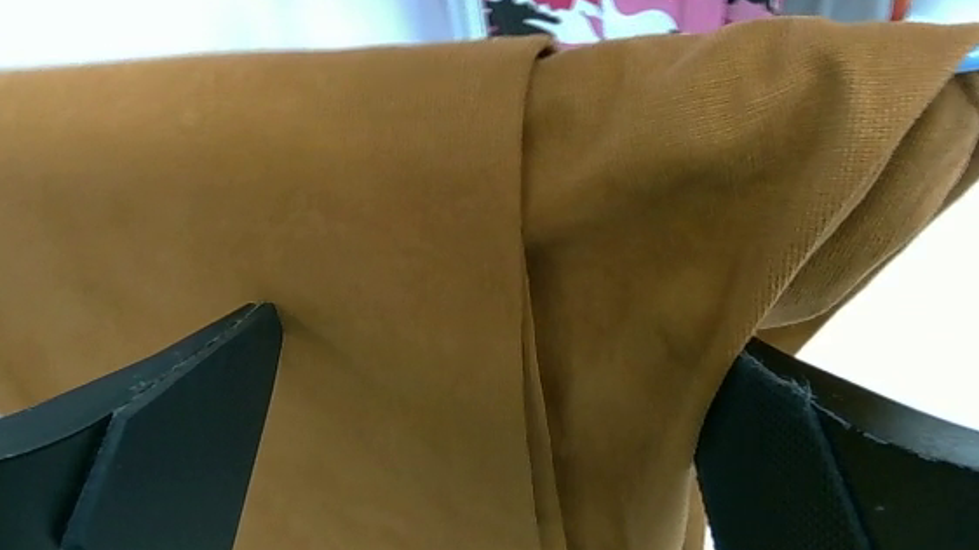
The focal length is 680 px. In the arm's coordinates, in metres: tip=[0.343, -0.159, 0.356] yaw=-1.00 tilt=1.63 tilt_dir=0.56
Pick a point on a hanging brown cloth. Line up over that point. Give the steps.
Hanging brown cloth: at (333, 197)
Where the gripper would land: (466, 320)
Error right in the image ≈ -0.016 m
Error up in the image ≈ 0.006 m
Image right, in the arm's axes = (cos(yaw), sin(yaw)) = (cos(-1.00), sin(-1.00)) = (0.540, -0.841)
Image up, in the arm's axes = (-sin(yaw), cos(yaw)) = (0.841, 0.540)
Move = error right × image right + error up × image up = -0.016 × (0.540, -0.841) + 0.006 × (0.841, 0.540) = (-0.004, 0.017) m
New position = tip + move = (0.343, -0.159) + (-0.004, 0.017) = (0.339, -0.142) m
Distance to move = √((-0.004)² + 0.017²) = 0.017 m
Lined up before moving (within 0.02 m)? 0.017 < 0.02, so yes
